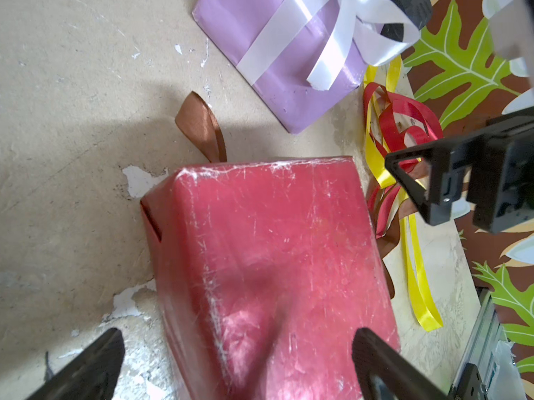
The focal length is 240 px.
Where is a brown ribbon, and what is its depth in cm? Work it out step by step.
Pixel: (197, 125)
Endpoints: (191, 142), (216, 119)
Span in the image = √((216 − 191)² + (142 − 119)²) = 34 px
Actual span ≈ 2.6 cm
Distance = focal length × actual span ÷ span in the image = 240 × 2.6 ÷ 34 = 18.4 cm
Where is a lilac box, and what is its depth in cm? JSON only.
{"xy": [233, 21], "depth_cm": 19.0}
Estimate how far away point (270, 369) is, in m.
0.102
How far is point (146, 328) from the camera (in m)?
0.146
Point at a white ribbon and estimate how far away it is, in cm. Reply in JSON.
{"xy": [361, 13], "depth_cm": 18.0}
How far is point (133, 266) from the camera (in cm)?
14.8
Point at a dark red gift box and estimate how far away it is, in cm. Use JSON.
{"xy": [268, 262], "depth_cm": 11.2}
